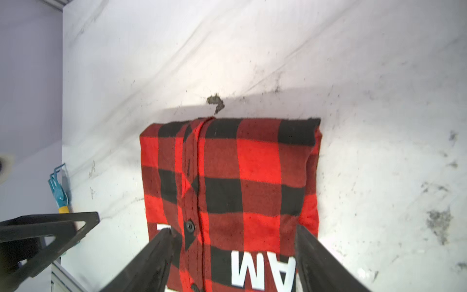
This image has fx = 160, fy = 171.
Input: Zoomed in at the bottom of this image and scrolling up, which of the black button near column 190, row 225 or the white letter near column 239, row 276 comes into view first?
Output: The white letter
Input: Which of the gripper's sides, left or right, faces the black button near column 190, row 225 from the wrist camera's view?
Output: Left
